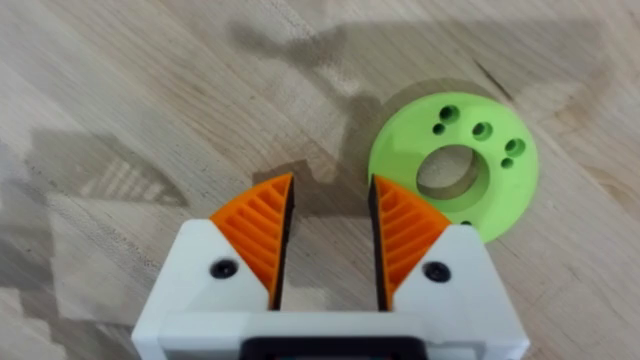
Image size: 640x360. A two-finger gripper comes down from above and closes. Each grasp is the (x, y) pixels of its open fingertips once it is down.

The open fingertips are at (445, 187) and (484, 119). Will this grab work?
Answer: No

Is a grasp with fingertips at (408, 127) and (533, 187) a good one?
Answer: No

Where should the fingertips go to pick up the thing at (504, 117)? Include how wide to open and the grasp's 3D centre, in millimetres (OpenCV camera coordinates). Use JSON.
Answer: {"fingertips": [[419, 211], [500, 81]], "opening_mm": 84, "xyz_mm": [75, -14, 206]}

